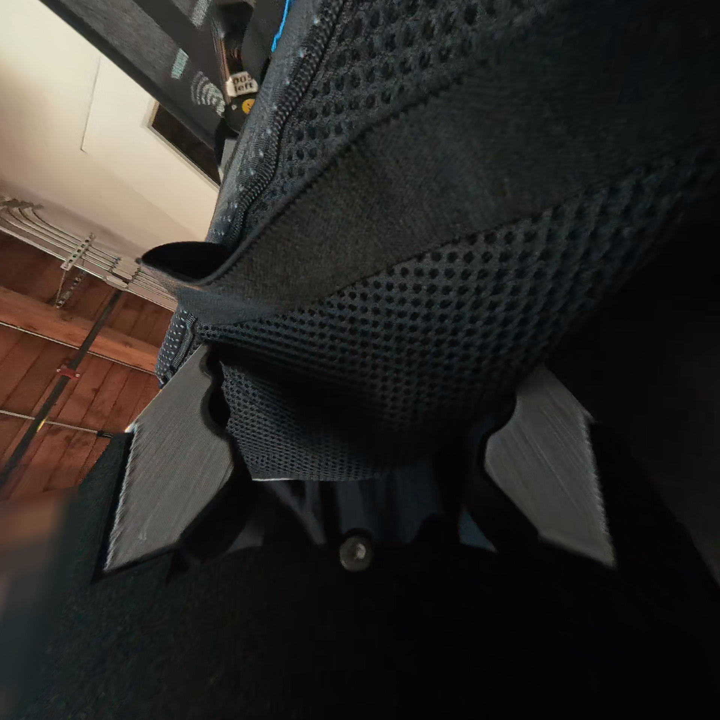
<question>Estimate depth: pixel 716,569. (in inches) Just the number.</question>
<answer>4.3</answer>
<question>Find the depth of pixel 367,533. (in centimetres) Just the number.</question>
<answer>20.4</answer>
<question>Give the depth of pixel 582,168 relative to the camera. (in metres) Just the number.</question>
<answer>0.063</answer>
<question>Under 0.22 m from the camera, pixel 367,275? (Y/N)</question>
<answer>Y.</answer>
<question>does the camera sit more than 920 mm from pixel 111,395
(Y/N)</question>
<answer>Y.</answer>
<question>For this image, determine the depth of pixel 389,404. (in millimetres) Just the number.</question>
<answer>109</answer>
